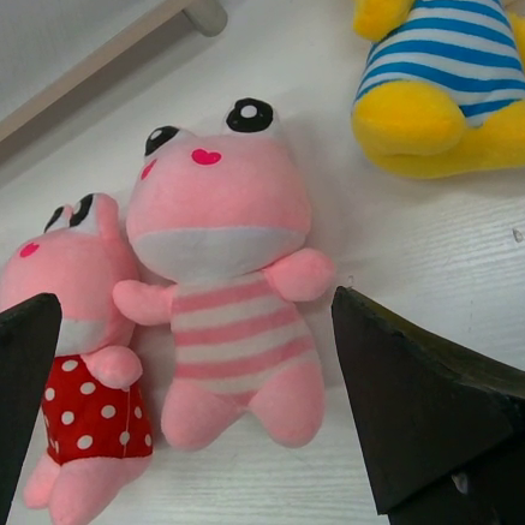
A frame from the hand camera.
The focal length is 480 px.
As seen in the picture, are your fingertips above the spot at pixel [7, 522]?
yes
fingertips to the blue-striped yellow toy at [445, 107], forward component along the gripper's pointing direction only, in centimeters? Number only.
9.6
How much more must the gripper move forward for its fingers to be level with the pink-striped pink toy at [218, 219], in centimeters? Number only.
8.1
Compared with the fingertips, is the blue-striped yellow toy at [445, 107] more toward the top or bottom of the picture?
top
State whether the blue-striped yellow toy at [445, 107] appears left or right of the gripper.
right
